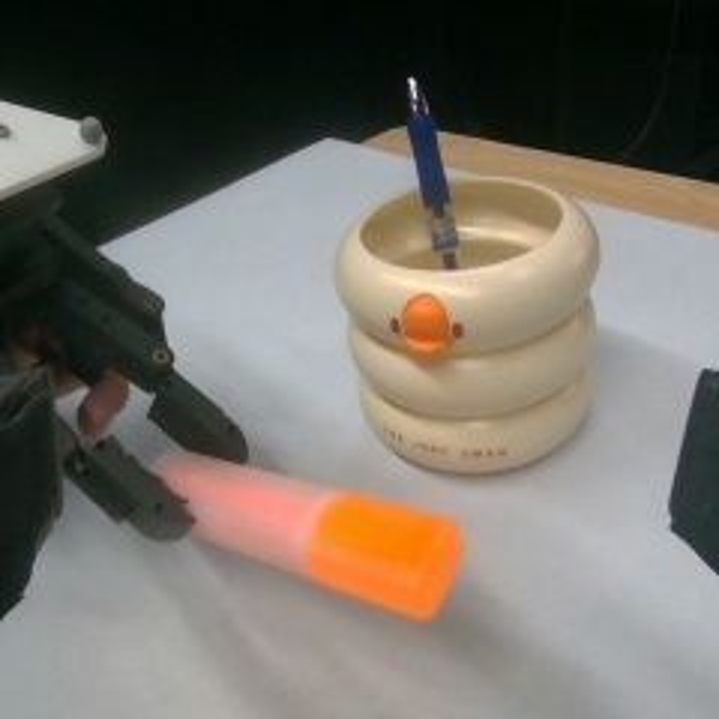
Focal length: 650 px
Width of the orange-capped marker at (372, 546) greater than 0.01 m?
yep
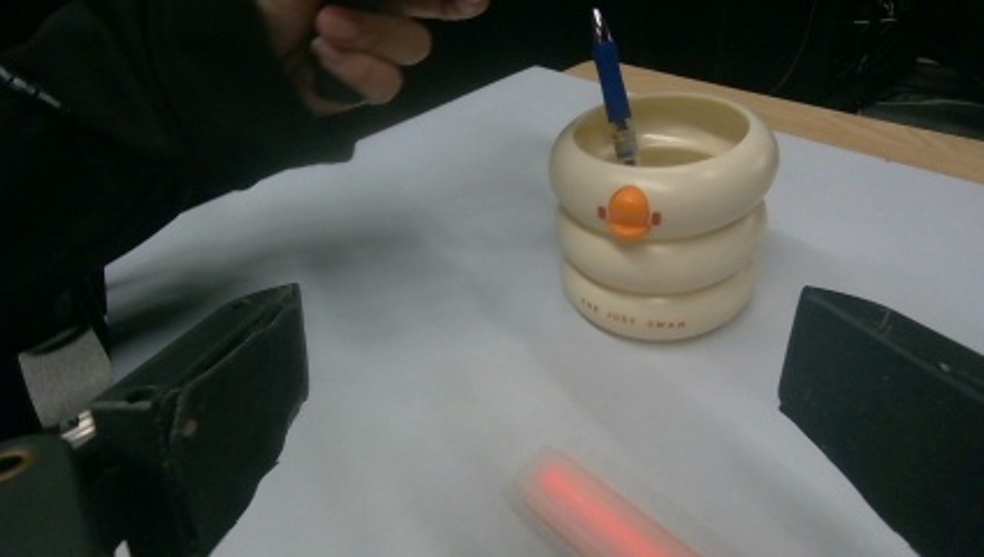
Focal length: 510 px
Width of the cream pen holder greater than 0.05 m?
yep
